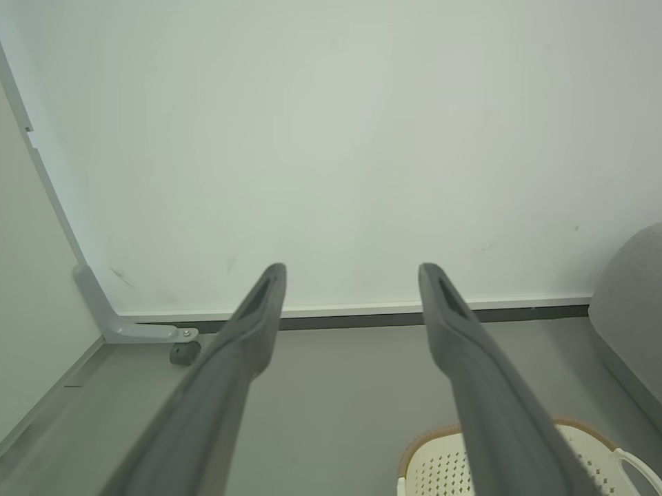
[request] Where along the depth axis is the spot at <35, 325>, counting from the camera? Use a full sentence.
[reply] The range from the camera to the spot at <35, 325> is 59.4 cm.
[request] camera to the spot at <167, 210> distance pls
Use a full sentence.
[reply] The spot at <167, 210> appears at a camera distance of 69.6 cm.
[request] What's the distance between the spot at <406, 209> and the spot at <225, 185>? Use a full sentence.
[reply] Taking depth into account, the spot at <406, 209> and the spot at <225, 185> are 36.2 cm apart.
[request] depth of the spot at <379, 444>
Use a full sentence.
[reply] The spot at <379, 444> appears at a camera distance of 57.1 cm.
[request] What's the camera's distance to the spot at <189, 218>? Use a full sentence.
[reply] The spot at <189, 218> lies at roughly 70.3 cm from the camera.
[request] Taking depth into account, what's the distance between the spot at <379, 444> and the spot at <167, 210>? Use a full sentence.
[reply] The distance of the spot at <379, 444> from the spot at <167, 210> is about 61.0 cm.
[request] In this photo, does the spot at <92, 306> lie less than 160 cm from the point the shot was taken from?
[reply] yes
